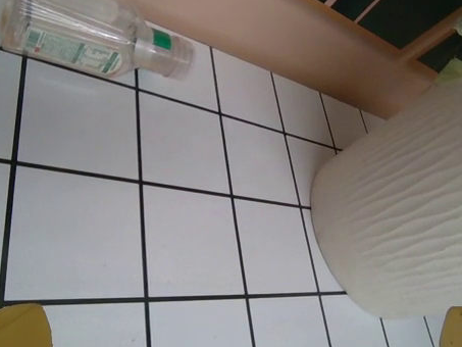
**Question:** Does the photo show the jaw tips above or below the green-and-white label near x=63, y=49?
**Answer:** below

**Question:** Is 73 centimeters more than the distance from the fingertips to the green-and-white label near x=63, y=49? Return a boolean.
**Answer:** true

